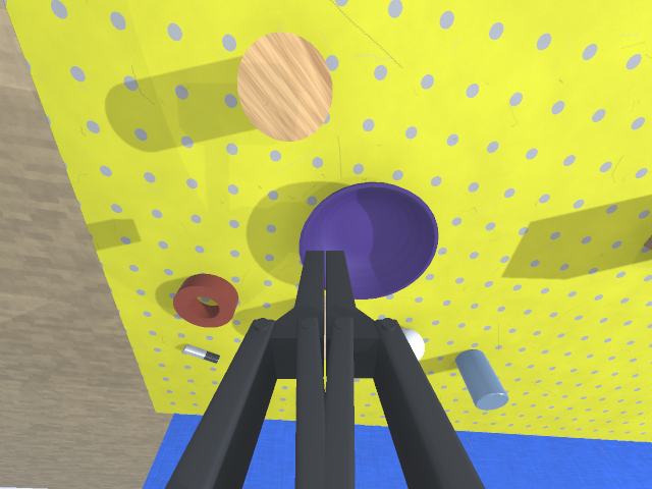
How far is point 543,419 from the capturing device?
47.0 centimetres

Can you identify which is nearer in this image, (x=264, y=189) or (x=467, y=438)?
(x=264, y=189)

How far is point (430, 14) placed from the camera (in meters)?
0.17

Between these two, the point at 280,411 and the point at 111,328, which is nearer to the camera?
the point at 280,411

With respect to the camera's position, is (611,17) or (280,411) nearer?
(611,17)

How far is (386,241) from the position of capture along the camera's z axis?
0.26 metres

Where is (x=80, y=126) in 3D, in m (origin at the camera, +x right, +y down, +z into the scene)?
(-0.184, -0.088, 0.202)

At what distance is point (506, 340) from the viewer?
1.145 ft

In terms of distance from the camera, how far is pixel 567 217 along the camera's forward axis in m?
0.25

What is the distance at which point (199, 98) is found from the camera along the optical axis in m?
0.19

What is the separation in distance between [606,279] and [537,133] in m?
0.21

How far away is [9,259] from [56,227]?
378 millimetres

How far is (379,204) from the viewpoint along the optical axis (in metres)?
0.24

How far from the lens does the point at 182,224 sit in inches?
9.78

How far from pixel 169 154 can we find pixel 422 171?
0.673 ft

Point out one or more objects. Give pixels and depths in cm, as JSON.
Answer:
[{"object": "battery", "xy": [201, 354], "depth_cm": 34.1}, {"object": "cylinder", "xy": [284, 87], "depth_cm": 12.5}, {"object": "bowl", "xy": [374, 236], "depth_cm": 25.4}]

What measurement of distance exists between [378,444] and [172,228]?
1.929 feet

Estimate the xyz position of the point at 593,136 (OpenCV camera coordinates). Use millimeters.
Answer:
(210, -85, 211)
